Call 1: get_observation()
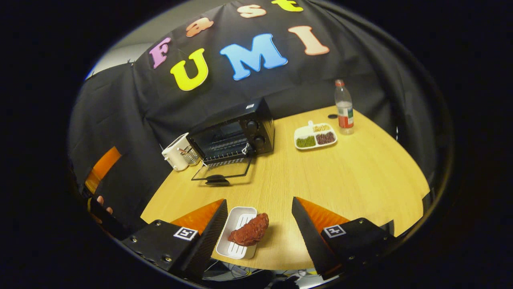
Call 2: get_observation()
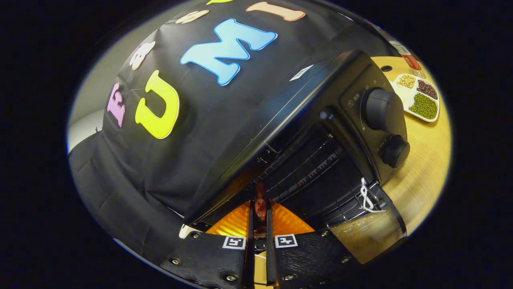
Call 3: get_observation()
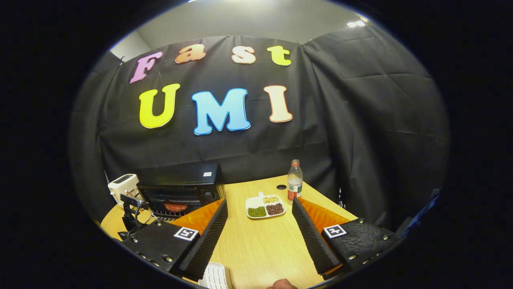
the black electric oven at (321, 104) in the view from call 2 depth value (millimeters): 75
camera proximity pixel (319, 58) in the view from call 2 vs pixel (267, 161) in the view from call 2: pixel (267, 161) in the view from call 2
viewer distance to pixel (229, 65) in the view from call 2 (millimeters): 377
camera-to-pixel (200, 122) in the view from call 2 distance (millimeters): 447
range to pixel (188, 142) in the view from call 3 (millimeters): 663
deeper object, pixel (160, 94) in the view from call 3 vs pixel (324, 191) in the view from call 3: pixel (324, 191) in the view from call 3
